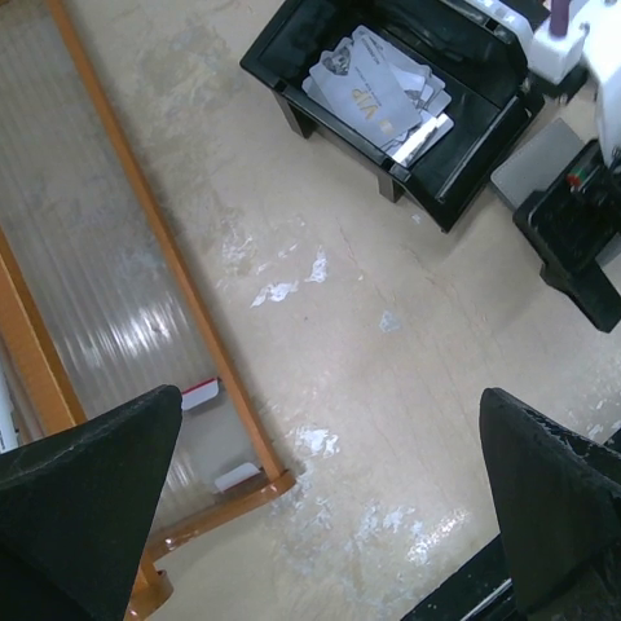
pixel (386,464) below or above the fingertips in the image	Below.
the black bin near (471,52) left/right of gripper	Right.
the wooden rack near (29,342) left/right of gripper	Left.
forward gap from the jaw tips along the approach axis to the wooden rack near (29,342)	82 mm.
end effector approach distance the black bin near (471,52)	297 mm.
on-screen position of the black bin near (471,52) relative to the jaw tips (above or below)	Above.
